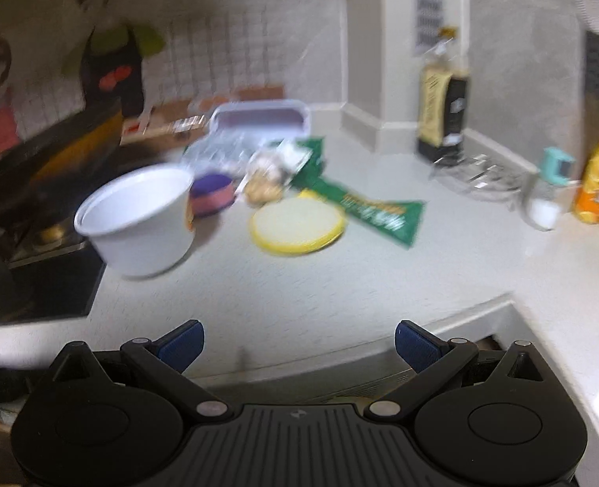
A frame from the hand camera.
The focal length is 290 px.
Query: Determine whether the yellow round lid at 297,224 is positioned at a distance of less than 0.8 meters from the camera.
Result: yes
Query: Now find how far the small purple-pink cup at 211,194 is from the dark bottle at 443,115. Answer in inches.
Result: About 16.0 inches apart.
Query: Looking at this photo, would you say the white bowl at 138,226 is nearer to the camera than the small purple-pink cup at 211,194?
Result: yes
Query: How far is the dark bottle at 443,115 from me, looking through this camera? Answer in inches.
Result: It's roughly 17.3 inches from the lens.
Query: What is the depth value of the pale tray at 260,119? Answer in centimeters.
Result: Approximately 47.7 centimeters.
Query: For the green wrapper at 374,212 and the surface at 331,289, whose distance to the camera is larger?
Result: The green wrapper at 374,212, I'd say.
